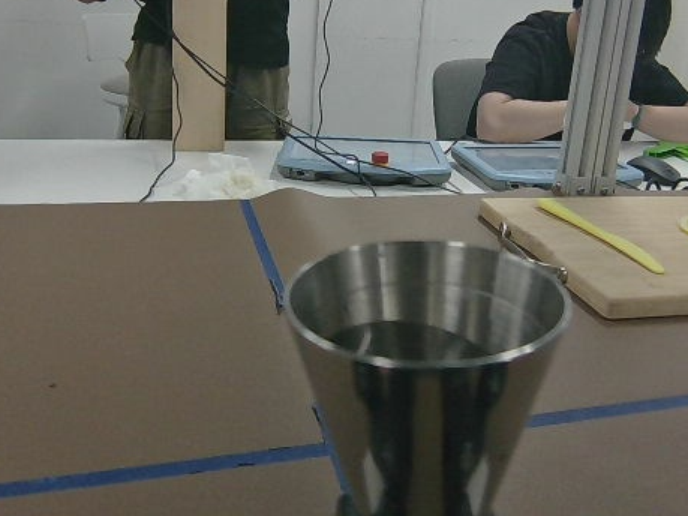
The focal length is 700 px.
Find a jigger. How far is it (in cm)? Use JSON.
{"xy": [424, 374], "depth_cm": 17.8}
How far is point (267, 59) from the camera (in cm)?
166.9
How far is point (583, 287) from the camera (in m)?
0.540
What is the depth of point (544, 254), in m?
0.602
